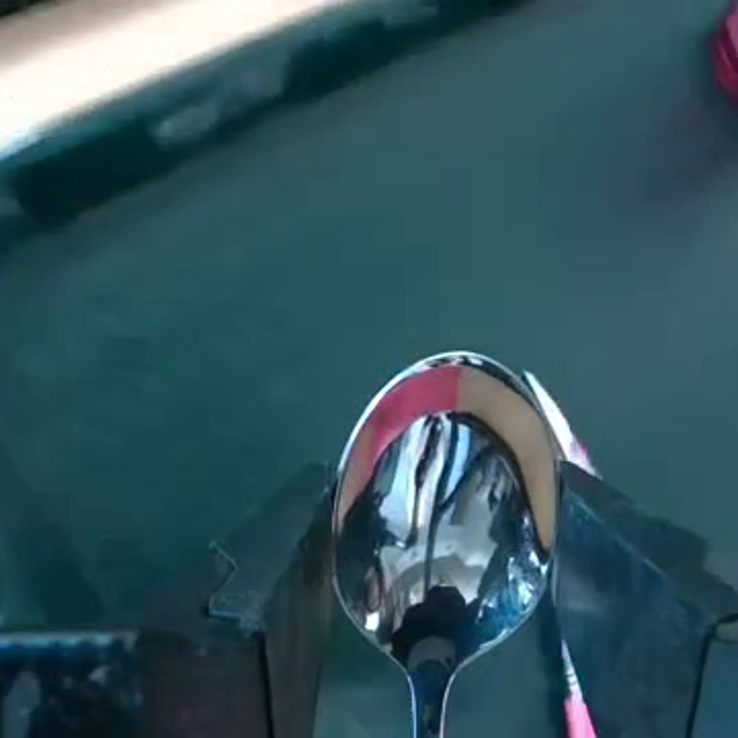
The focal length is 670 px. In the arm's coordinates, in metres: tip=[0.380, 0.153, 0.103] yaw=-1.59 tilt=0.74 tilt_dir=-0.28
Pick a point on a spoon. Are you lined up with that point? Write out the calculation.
Spoon: at (437, 505)
Where the gripper would land, going straight down: (440, 491)
Offset right in the image ≈ -0.007 m
Offset up in the image ≈ -0.005 m
Image right, in the arm's axes = (cos(yaw), sin(yaw)) = (cos(-1.59), sin(-1.59)) = (-0.019, -1.000)
Image up, in the arm's axes = (-sin(yaw), cos(yaw)) = (1.000, -0.019)
Move = offset right × image right + offset up × image up = -0.007 × (-0.019, -1.000) + (-0.005) × (1.000, -0.019) = (-0.005, 0.007) m
New position = tip + move = (0.380, 0.153) + (-0.005, 0.007) = (0.375, 0.160) m
Distance to move = √((-0.005)² + 0.007²) = 0.009 m
Lined up (within 0.02 m)? 0.009 < 0.02, so yes
